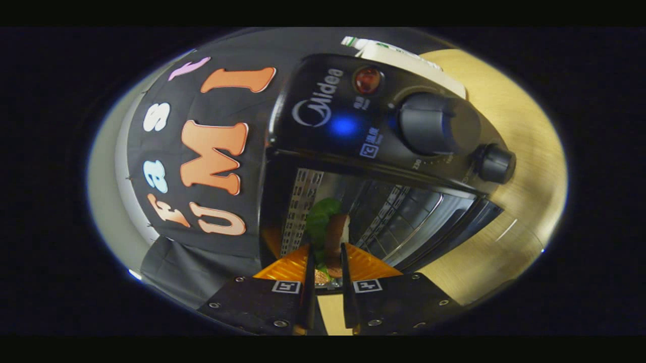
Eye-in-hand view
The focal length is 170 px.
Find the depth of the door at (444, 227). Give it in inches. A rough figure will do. 5
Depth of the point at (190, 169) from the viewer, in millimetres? 516
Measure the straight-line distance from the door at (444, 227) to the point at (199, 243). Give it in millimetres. 1162
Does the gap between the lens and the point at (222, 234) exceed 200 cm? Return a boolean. False
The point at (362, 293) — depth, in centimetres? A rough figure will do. 6
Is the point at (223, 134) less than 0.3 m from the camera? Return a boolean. False
